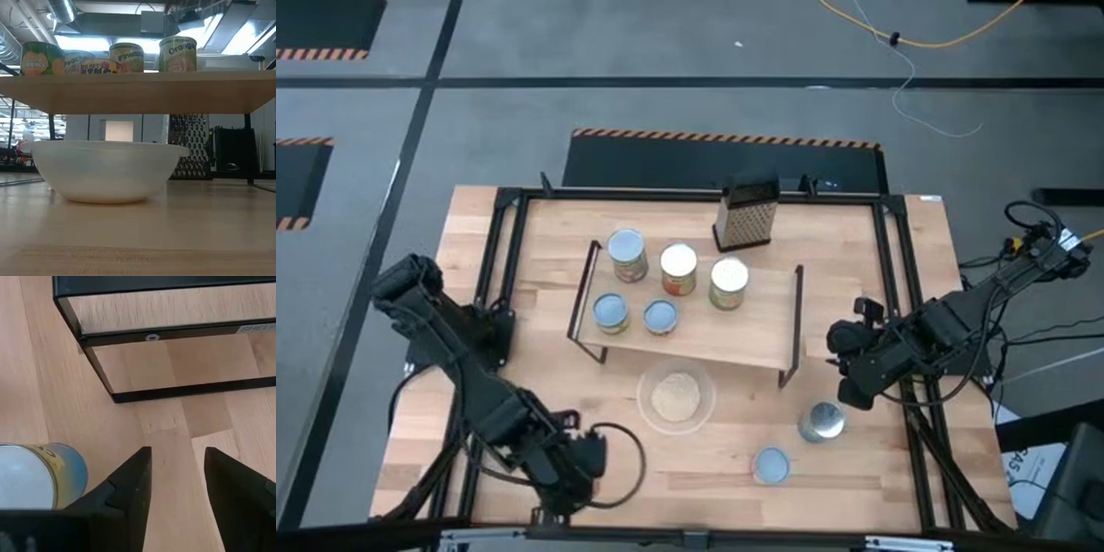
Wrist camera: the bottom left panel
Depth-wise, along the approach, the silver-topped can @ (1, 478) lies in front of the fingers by 3.2 centimetres.
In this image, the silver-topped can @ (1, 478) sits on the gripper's left.
